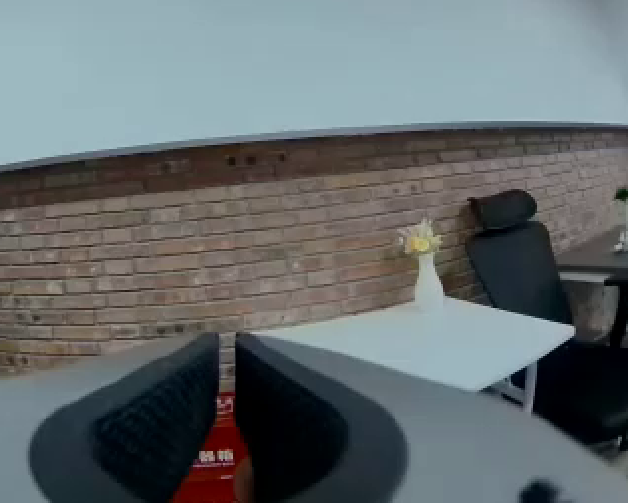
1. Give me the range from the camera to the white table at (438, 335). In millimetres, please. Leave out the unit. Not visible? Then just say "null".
935
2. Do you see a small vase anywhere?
yes
